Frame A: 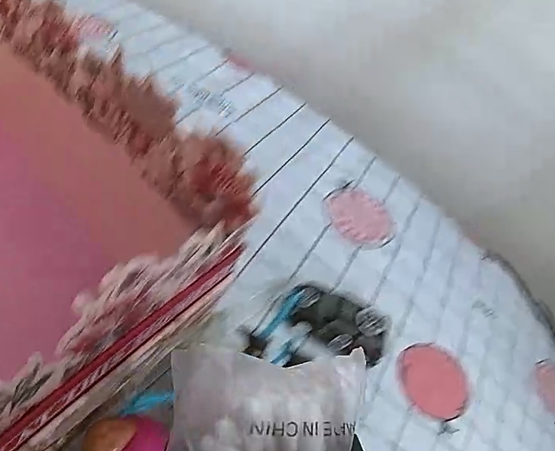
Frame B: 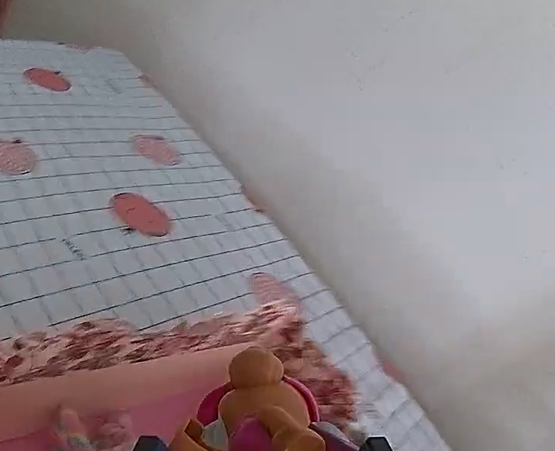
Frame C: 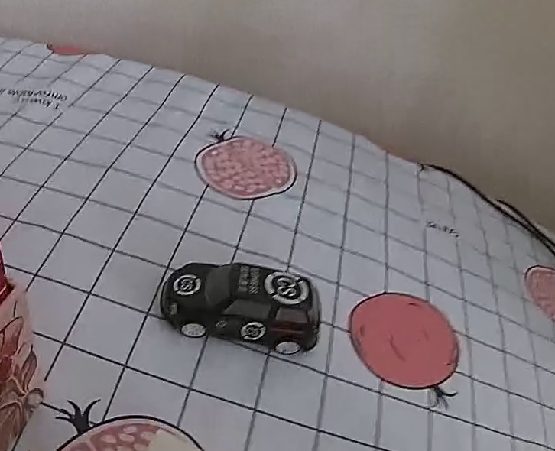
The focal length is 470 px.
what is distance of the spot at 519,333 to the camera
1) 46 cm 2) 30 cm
2
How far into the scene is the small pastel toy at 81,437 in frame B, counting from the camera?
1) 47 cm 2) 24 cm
2
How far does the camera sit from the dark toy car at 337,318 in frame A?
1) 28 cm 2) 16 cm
1
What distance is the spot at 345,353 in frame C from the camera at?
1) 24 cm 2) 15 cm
1
